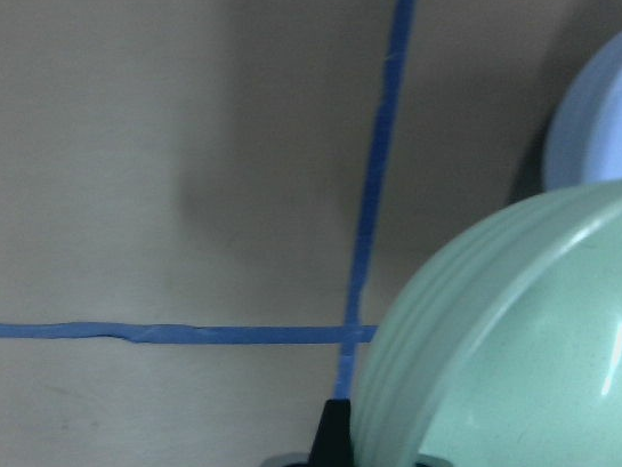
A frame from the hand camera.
> Compute the norm of the vector from pixel [295, 442] to the green bowl at [536, 368]. In centimeters, please. A rough figure will do. Just the number.
19
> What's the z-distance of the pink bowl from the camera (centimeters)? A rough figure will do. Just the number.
not visible
> Depth of the blue bowl from the viewer (centimeters)? A rough figure will do. Just the number.
22
